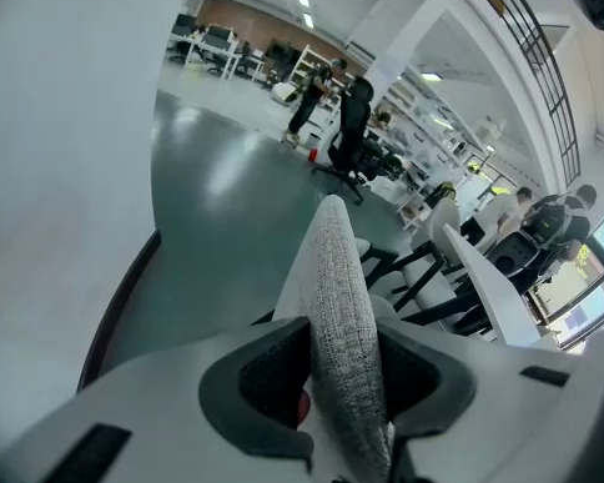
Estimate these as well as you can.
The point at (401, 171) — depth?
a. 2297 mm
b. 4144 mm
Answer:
a
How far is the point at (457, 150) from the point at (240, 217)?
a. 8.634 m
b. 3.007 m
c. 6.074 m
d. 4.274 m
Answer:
b
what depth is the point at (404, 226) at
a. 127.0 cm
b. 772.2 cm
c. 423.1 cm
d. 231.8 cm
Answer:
d
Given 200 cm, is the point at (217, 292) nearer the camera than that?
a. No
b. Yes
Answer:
b
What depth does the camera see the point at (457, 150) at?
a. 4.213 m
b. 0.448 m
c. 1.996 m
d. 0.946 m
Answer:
c
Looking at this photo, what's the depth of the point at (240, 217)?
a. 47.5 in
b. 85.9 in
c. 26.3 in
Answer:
a
